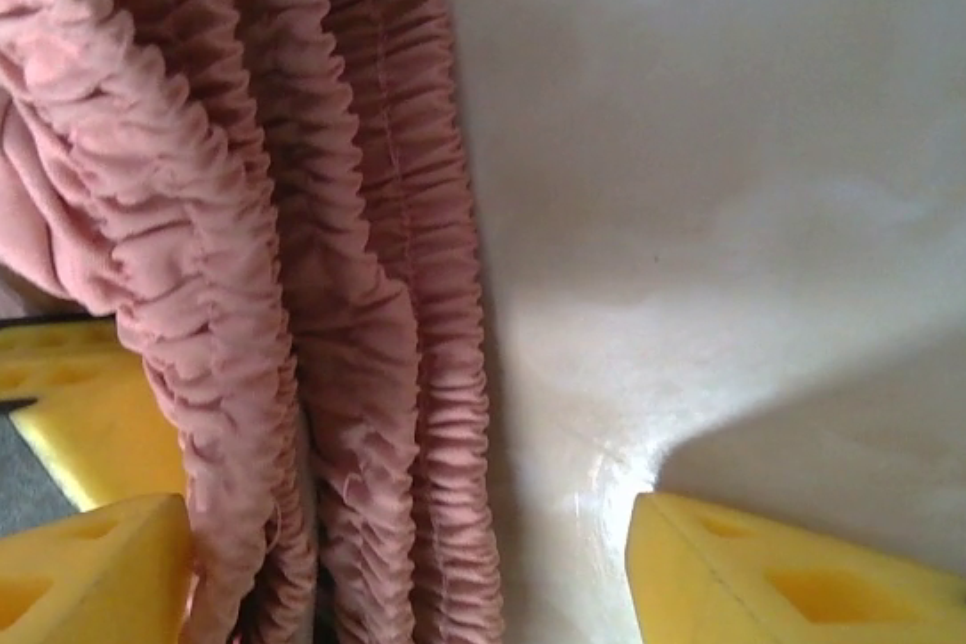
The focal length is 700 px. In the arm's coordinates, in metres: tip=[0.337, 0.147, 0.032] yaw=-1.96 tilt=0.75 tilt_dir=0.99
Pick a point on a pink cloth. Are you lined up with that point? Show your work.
Pink cloth: at (185, 114)
Where the gripper would land if it went straight down: (481, 475)
Offset right in the picture: about -0.019 m
Offset up in the picture: about 0.054 m
Picture right, in the arm's axes = (cos(yaw), sin(yaw)) = (cos(-1.96), sin(-1.96)) = (-0.379, -0.925)
Picture up, in the arm's axes = (-sin(yaw), cos(yaw)) = (0.925, -0.379)
Move = offset right * picture right + offset up * picture up = -0.019 * (-0.379, -0.925) + 0.054 * (0.925, -0.379) = (0.057, -0.003) m
Goal = tip + move = (0.337, 0.147) + (0.057, -0.003) = (0.394, 0.144) m
Length of the move = sqrt(0.057^2 + (-0.003)^2) = 0.057 m
Lined up (within 0.02 m)? 0.057 >= 0.02, so no
